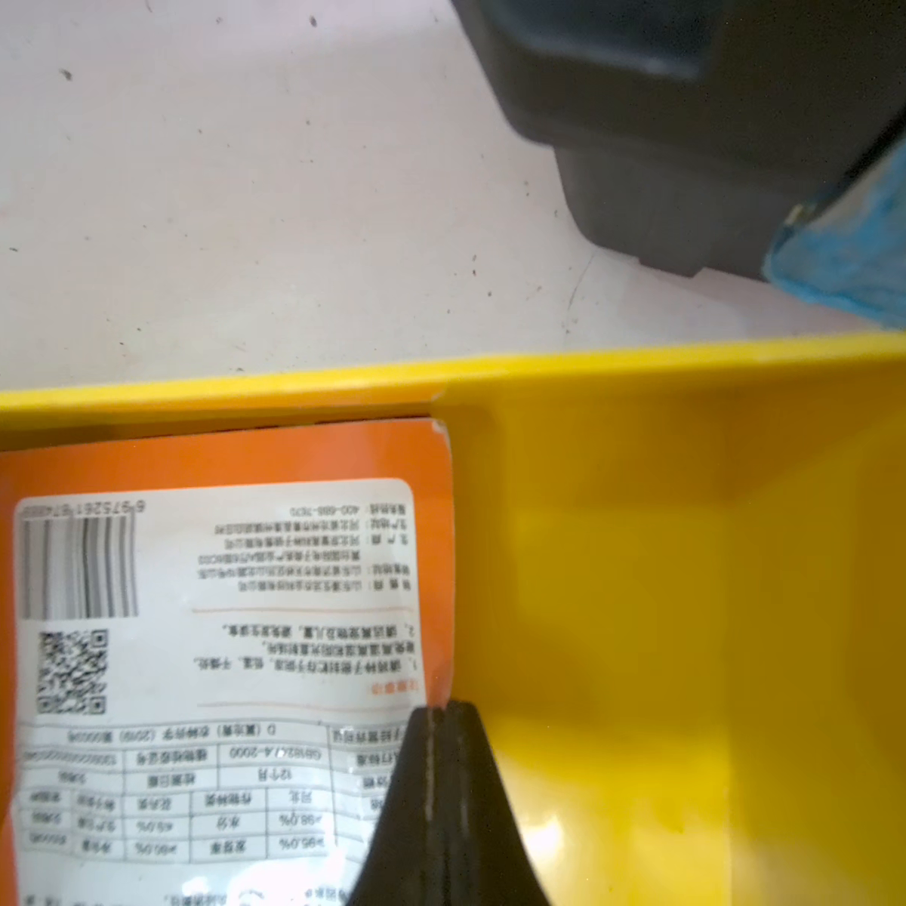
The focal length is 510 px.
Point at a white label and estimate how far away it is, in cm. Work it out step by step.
Pixel: (220, 668)
Edge pixels: (17, 702), (422, 688)
Size in pixels = sqrt((422 - 17)**2 + (702 - 688)**2) = 405 px
Real size ~ 9.3 cm
Distance from the camera = focal length * real size / size in pixels = 510 * 9.3 / 405 = 11.7 cm
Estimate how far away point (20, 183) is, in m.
0.230
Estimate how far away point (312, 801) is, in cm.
11.0
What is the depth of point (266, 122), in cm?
19.6
